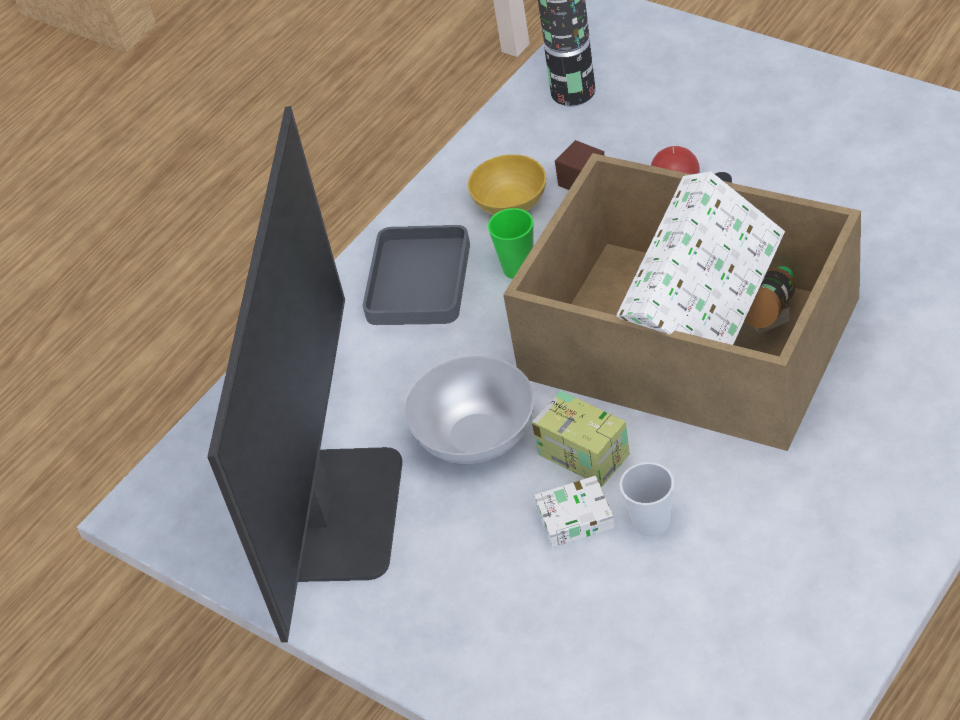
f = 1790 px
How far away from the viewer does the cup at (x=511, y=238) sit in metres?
Approx. 2.61 m
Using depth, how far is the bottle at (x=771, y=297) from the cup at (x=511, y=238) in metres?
Approx. 0.41 m
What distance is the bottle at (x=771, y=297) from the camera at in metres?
Approx. 2.41 m
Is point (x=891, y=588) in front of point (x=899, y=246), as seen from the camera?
Yes
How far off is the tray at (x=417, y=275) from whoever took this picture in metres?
Approx. 2.71 m
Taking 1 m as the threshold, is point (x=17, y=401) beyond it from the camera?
Yes
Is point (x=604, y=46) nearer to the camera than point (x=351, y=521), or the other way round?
Point (x=351, y=521)
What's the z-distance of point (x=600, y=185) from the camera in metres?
Approx. 2.61 m
